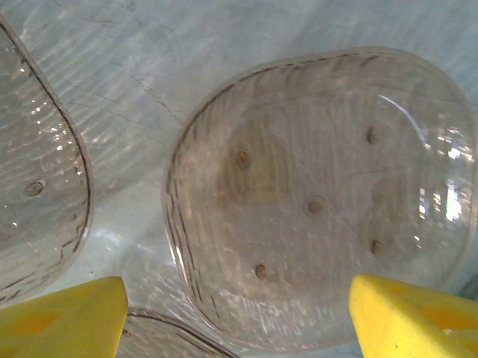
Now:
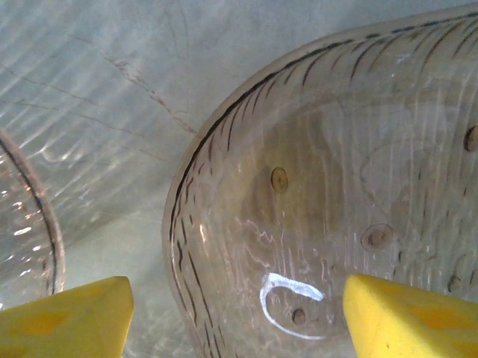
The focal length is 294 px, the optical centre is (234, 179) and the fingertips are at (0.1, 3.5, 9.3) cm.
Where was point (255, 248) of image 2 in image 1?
[226, 213]
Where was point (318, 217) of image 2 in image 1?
[271, 190]
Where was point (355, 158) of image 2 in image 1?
[295, 147]
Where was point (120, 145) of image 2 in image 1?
[134, 132]
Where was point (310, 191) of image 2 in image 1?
[265, 170]
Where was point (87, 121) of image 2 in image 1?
[113, 116]
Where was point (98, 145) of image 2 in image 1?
[120, 132]
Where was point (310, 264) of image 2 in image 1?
[267, 227]
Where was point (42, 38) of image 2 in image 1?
[91, 62]
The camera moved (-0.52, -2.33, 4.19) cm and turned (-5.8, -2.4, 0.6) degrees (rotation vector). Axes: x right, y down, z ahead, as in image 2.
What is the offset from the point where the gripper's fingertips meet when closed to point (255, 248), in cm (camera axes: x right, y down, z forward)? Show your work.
In image 1: (226, 213)
Lens distortion: small
Without the rotation = (226, 213) rotated by (5.8, 2.4, -0.6) degrees = (239, 183)
Parallax in y = 183 - 248 = -65 px
Pixels from centre = 183 - 179 = 4 px
Depth = (focal length * move down - pixels from centre * move ahead) / parallax = (294 * (-2.33) - 4 * 4.19) / (-65) = (-685.02 - 16.76) / (-65) = -701.78 / (-65) = 10.8 cm
Right of the camera = (x - centre x) * depth / focal length = (255 - 234) * 10.8 / 294 = 0.8 cm
Down from the camera = (y - centre y) * depth / focal length = (248 - 179) * 10.8 / 294 = 2.5 cm
From the fingertips = (right, down, depth) - fingertips = (0.8, 2.5, 10.8) - (0.1, 3.5, 9.3) = (0.7, -1.0, 1.5) cm
If I closed now, would that point be between the fingertips? no
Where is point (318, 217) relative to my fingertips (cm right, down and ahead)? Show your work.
In image 1: (271, 190)
Lens distortion: small
Without the rotation = (271, 190) rotated by (5.8, 2.4, -0.6) degrees = (284, 160)
Parallax in y = 160 - 217 = -57 px
Pixels from centre = 160 - 179 = -19 px
Depth = (focal length * move down - pixels from centre * move ahead) / parallax = (294 * (-2.33) - (-19) * 4.19) / (-57) = (-685.02 - (-79.61)) / (-57) = -605.41 / (-57) = 10.6 cm
Right of the camera = (x - centre x) * depth / focal length = (318 - 234) * 10.6 / 294 = 3.0 cm
Down from the camera = (y - centre y) * depth / focal length = (217 - 179) * 10.6 / 294 = 1.4 cm
From the fingertips = (right, down, depth) - fingertips = (3.0, 1.4, 10.6) - (0.1, 3.5, 9.3) = (2.9, -2.1, 1.3) cm
If I closed now, would that point be between the fingertips? no
